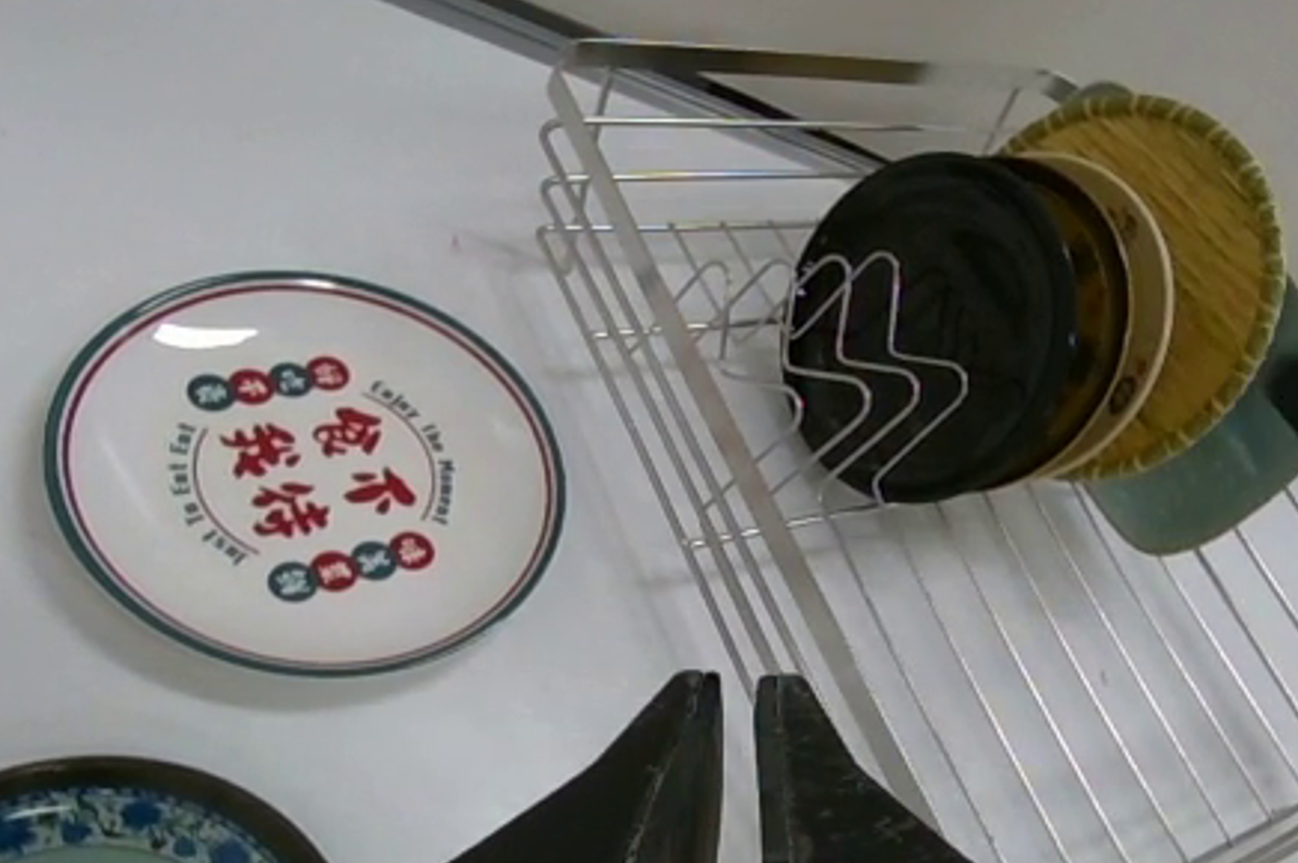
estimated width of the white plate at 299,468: 17.6 cm
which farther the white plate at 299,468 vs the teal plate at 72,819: the white plate
